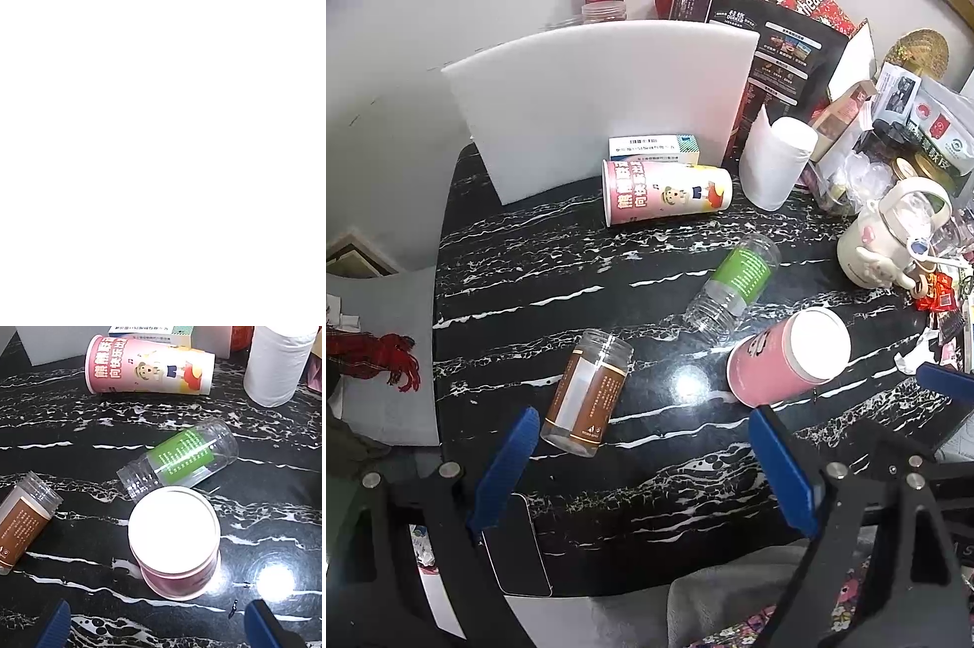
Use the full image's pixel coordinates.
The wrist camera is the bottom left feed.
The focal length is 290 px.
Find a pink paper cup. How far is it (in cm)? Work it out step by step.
Position in the image: (177, 542)
Edges: (128, 542), (220, 542)
Size in pixels = 220 - 128 = 92 px
Actual size: about 5.9 cm
Distance from the camera = focal length * actual size / size in pixels = 290 * 5.9 / 92 = 18.6 cm
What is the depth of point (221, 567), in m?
0.310
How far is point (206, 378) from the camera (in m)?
0.326
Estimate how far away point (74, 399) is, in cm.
40.1
